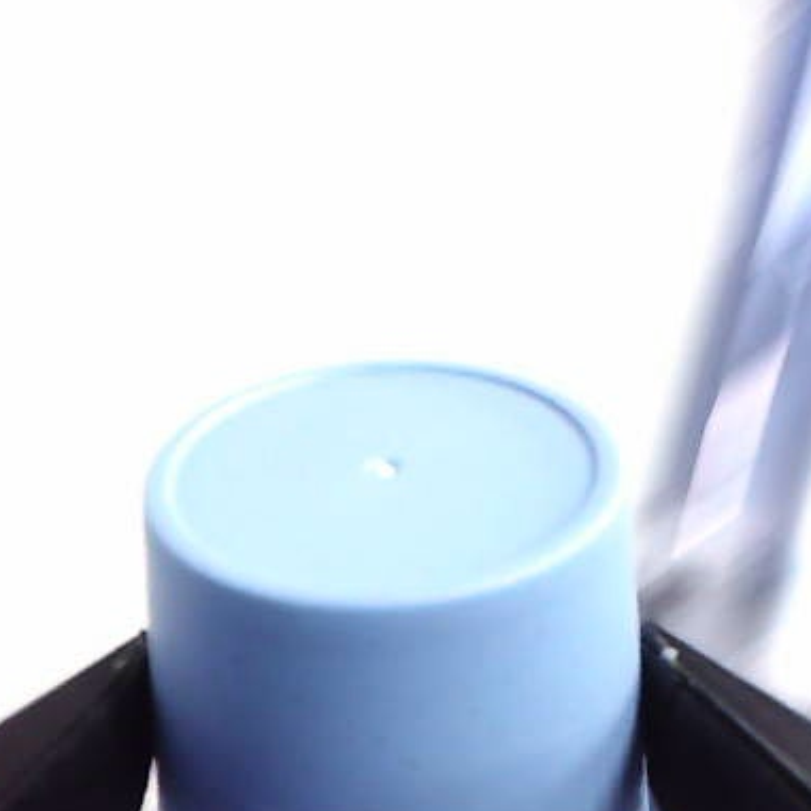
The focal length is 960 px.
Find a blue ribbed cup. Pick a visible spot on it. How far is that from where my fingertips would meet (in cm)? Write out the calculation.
Where the fingertips would meet: at (396, 660), depth ≈ 13.3 cm
Blue ribbed cup: at (392, 592), depth ≈ 9.0 cm
Ahead = object depth − fingertip depth = 9.0 − 13.3 = -4.3 cm
Right of the fingertips ≈ 0.0 cm
Down from the fingertips ≈ -1.5 cm
Straight-line distance = √(ahead² + right² + down²) = √((-4.3)² + 0.0² + (-1.5)²) = 4.6 cm
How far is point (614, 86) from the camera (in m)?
0.804
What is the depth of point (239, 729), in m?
0.098
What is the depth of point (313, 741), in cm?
9.5
